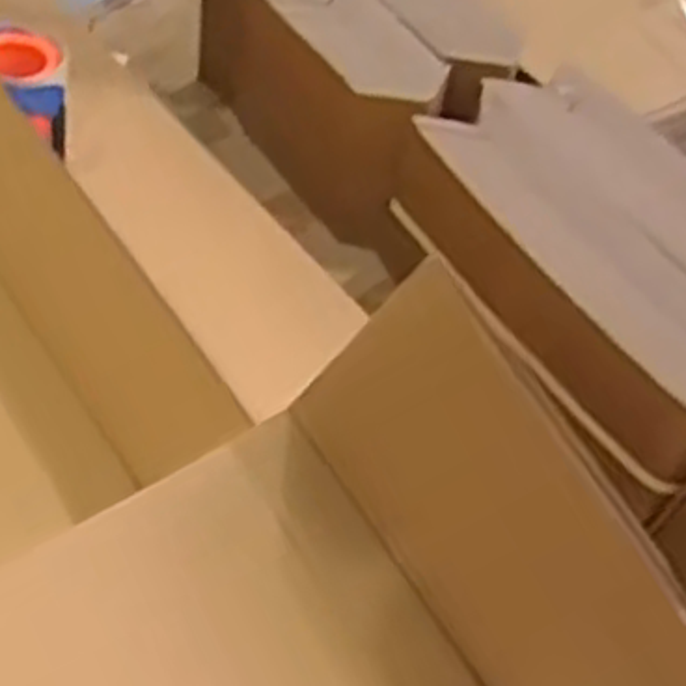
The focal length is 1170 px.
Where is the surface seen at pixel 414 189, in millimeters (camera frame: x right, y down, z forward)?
(56, -123, 966)

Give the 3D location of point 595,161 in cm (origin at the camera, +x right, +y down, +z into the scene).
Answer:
(18.9, -13.6, 92.9)

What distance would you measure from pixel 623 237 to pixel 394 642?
539 mm

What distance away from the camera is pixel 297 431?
439mm

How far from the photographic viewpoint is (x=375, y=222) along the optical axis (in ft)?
3.435

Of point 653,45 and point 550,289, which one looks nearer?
point 550,289

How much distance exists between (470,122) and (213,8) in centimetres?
29.7

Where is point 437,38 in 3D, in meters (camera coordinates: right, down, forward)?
(0.077, -0.257, 1.030)

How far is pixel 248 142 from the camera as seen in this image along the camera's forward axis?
115.5 centimetres

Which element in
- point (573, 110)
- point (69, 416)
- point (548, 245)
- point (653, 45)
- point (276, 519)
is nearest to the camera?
point (276, 519)

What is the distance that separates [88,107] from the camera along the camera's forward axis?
1037mm

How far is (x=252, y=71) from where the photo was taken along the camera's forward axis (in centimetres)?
109.8

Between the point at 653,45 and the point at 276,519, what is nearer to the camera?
the point at 276,519

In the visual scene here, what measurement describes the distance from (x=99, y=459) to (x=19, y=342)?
0.122m

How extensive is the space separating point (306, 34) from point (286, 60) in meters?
0.043

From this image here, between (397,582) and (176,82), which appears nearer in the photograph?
(397,582)

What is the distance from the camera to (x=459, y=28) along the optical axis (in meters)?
1.032

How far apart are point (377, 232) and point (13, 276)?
33.8 centimetres

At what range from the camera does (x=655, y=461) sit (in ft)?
2.795

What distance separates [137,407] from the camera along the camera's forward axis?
0.795m

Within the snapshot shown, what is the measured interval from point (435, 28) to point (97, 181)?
31.5 cm

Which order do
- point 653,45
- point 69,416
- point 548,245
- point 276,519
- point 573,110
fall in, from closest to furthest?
1. point 276,519
2. point 69,416
3. point 548,245
4. point 573,110
5. point 653,45

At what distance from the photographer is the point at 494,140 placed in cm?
92.9
